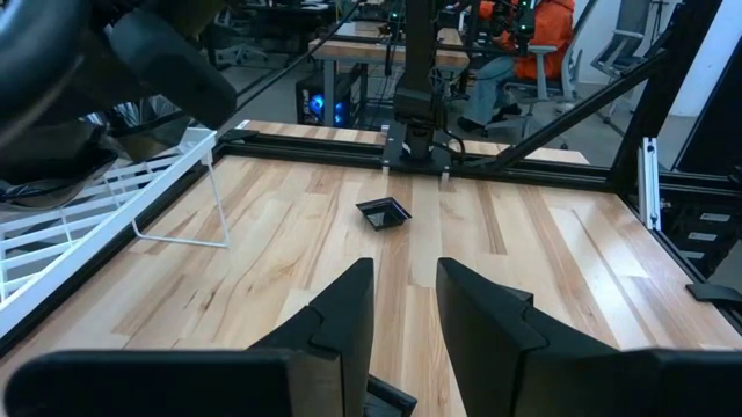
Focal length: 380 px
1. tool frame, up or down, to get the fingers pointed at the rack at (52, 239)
Go down.
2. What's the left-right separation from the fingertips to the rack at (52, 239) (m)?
Roughly 0.241 meters to the left.
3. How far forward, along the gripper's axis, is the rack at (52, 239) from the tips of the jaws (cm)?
Still 14.7 centimeters.
